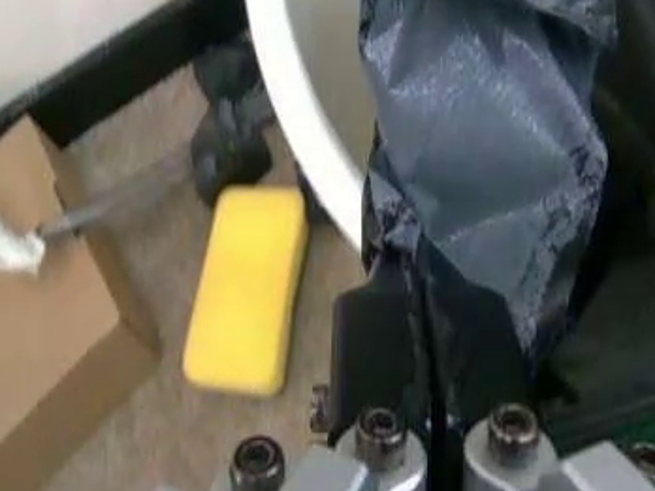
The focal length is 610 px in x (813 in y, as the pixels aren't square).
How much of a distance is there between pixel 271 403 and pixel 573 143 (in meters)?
0.31

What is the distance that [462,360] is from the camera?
106 mm

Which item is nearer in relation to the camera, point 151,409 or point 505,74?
point 505,74

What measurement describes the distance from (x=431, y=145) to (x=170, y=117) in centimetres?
43.5

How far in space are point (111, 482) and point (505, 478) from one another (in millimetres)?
389

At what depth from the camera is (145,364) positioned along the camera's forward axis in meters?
0.43

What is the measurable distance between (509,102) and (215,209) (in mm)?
352

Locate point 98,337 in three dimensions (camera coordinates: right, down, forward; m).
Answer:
(-0.146, 0.045, 0.398)

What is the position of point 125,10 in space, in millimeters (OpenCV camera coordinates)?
(-161, -141, 500)

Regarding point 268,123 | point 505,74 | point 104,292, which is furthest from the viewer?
point 268,123

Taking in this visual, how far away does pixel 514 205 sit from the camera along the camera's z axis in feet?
0.42

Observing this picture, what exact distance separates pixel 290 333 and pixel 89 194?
0.22m

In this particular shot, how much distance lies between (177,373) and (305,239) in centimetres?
11.6

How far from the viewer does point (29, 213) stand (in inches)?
17.76

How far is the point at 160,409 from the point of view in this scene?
16.96 inches

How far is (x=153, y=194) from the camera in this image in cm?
49.8

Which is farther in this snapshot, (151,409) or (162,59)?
(162,59)

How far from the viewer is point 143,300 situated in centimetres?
46.6

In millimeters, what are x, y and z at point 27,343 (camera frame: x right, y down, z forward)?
(-198, 49, 411)

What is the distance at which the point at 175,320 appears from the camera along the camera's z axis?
45.2 cm

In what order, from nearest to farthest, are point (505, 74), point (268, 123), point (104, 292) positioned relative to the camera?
point (505, 74) < point (104, 292) < point (268, 123)

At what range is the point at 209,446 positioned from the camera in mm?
412
